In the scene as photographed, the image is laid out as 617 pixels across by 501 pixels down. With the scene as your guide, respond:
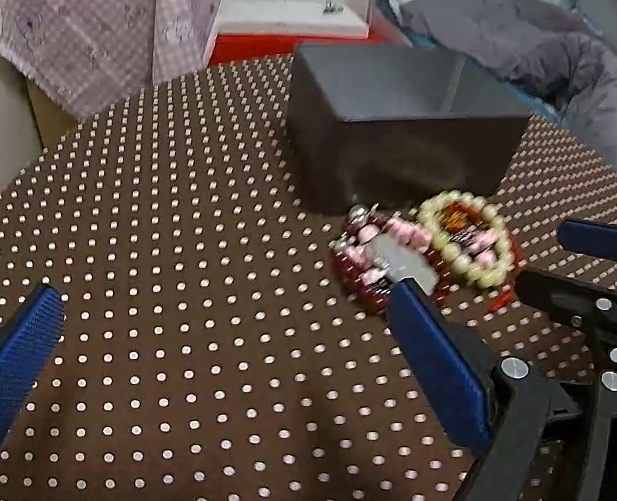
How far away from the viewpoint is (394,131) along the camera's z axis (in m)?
0.200

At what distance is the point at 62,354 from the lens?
0.155 metres

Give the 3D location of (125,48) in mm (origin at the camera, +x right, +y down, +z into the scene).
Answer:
(-420, -467, 794)

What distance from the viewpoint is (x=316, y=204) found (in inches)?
9.34

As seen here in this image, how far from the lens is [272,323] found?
0.189 metres

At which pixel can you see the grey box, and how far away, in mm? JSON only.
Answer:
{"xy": [394, 154], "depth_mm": 213}

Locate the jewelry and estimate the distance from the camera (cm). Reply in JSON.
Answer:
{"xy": [421, 248], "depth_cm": 21.2}

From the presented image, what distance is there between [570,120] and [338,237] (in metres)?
1.014

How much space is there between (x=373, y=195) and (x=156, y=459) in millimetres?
178

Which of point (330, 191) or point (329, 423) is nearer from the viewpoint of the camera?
point (329, 423)

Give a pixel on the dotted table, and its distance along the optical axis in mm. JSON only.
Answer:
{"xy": [158, 226], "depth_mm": 213}

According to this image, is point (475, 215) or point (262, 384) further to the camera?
point (475, 215)

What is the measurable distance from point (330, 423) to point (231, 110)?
0.234m

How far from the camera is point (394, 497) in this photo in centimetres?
14.3

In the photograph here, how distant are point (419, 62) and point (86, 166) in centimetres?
23.4

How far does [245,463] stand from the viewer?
0.474ft

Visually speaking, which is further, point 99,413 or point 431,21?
point 431,21

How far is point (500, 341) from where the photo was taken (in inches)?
7.76

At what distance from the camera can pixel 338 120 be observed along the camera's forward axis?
18.9 cm

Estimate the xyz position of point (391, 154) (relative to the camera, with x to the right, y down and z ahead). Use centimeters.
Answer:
(4.5, -5.0, 21.2)
